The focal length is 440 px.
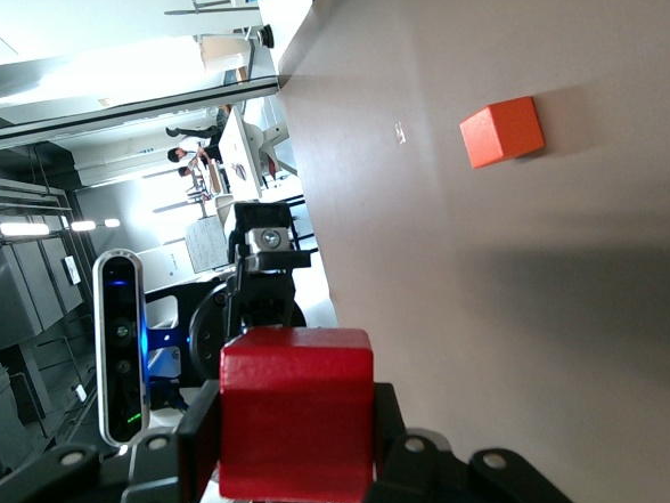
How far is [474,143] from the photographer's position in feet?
1.401

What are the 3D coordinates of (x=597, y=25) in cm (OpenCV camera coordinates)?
(19.8, -17.0, 32.9)

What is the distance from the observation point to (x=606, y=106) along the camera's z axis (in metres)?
0.341

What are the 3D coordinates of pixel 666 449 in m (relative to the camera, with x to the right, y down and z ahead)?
(0.285, 0.171, 0.381)

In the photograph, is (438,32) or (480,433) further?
(480,433)

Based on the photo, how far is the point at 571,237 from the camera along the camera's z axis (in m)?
0.413

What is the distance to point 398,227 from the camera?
0.773 m

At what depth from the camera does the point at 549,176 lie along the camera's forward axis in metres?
0.416

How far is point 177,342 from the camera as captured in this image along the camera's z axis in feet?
0.836

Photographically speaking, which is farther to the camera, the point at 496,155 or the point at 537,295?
the point at 537,295

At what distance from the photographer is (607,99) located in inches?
13.32

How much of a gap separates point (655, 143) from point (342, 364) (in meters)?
0.306

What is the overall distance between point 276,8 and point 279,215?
3.356ft

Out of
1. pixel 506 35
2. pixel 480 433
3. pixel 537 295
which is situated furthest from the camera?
pixel 480 433

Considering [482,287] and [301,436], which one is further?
[482,287]

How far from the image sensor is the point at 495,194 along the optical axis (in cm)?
49.9

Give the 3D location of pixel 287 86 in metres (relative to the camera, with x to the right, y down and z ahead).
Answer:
(-0.128, -0.447, 1.182)

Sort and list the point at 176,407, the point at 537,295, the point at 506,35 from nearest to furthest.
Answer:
the point at 176,407 < the point at 506,35 < the point at 537,295

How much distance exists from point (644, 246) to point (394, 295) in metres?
0.553

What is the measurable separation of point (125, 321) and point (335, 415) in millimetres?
146

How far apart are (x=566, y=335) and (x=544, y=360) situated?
2.37 inches

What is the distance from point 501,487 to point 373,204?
2.519 feet

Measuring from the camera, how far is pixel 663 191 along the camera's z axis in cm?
31.9
